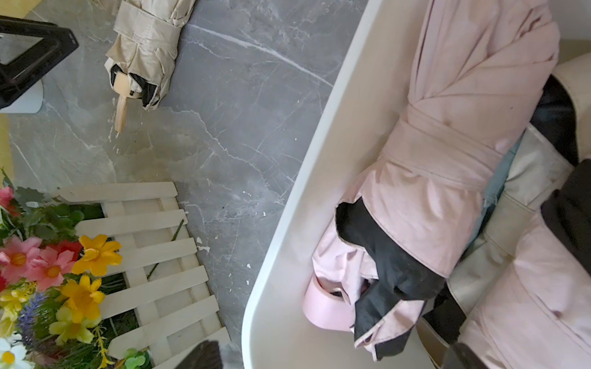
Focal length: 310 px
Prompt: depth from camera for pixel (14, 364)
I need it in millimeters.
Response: 234

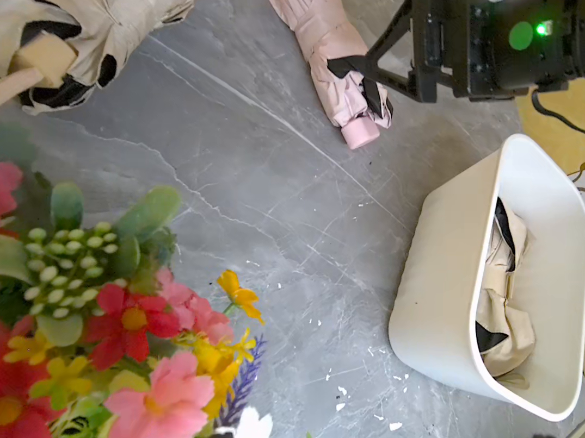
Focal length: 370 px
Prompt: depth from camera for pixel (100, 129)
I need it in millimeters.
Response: 333

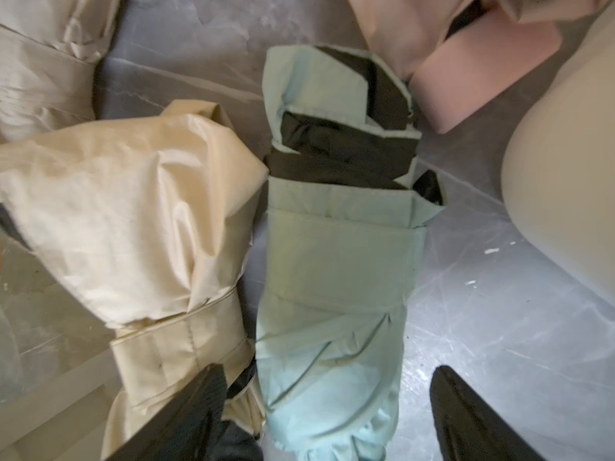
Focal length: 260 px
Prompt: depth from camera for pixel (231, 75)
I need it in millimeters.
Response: 151

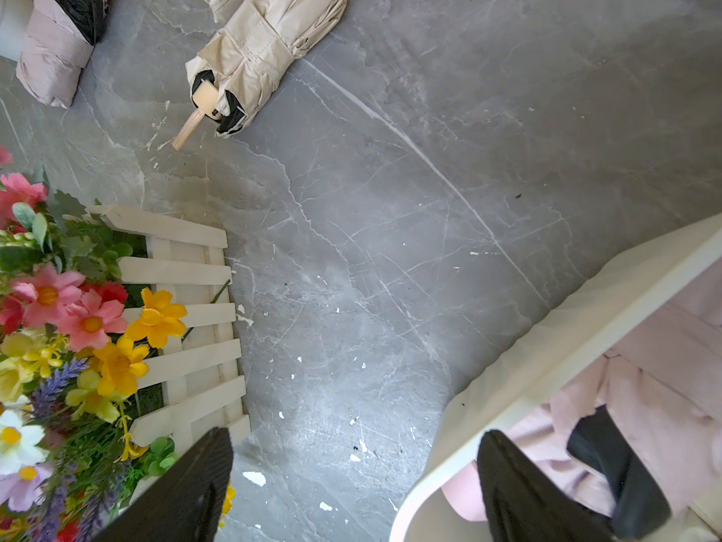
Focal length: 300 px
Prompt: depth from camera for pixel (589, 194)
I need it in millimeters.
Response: 233

